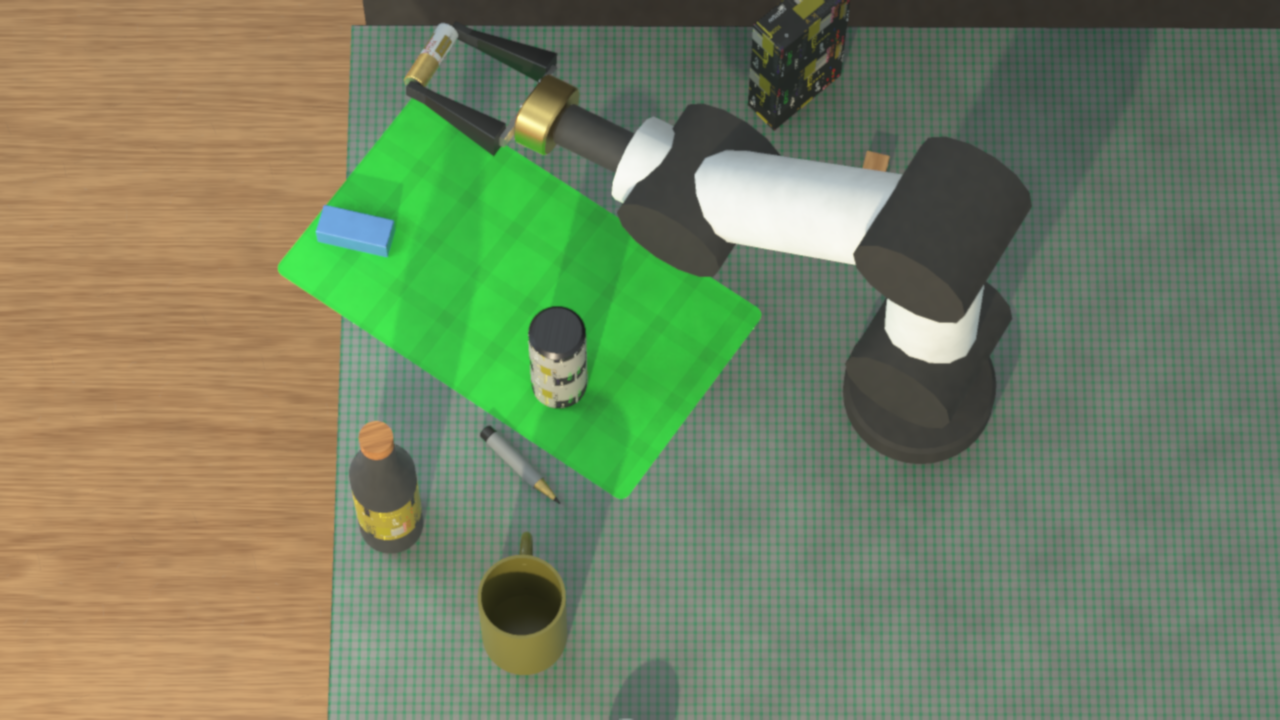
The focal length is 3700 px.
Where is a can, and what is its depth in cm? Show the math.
Location: (558, 356)
Endpoints: (530, 359), (586, 355)
Apparent size = √((586 - 530)² + (359 - 355)²) = 56 px
Physical size ≈ 5.1 cm
Distance = focal length · physical size / apparent size = 3700 · 5.1 / 56 = 337.0 cm
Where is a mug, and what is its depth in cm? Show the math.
Location: (523, 612)
Endpoints: (478, 605), (565, 601)
Apparent size = √((565 - 478)² + (605 - 601)²) = 87 px
Physical size ≈ 8.0 cm
Distance = focal length · physical size / apparent size = 3700 · 8.0 / 87 = 340.2 cm
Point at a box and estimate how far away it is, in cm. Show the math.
Location: (355, 231)
Endpoints: (319, 222), (392, 239)
Apparent size = √((392 - 319)² + (239 - 222)²) = 75 px
Physical size ≈ 7.2 cm
Distance = focal length · physical size / apparent size = 3700 · 7.2 / 75 = 355.2 cm
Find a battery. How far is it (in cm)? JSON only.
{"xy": [432, 55], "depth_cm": 344.0}
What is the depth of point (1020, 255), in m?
3.550
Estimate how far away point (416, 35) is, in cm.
363.4
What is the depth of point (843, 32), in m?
3.526
